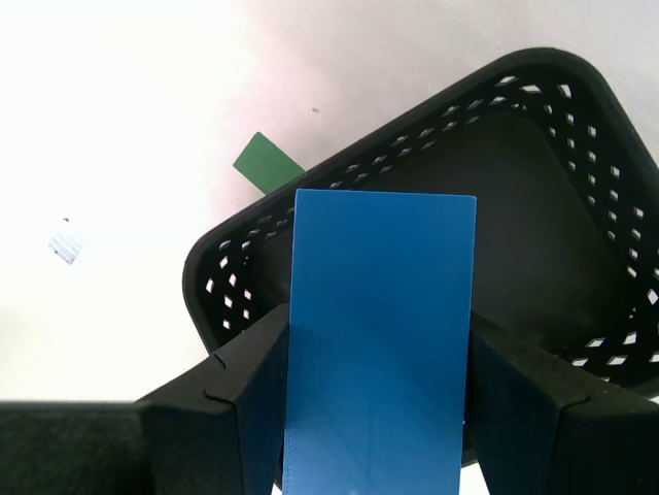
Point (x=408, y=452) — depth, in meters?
around 0.088 m

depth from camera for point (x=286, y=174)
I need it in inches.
around 9.2 in

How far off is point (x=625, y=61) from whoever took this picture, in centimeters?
around 18.9 cm

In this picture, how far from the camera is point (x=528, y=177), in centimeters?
around 20.3 cm

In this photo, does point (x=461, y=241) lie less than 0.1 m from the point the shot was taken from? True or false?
true

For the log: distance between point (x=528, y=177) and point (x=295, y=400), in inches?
around 6.8 in

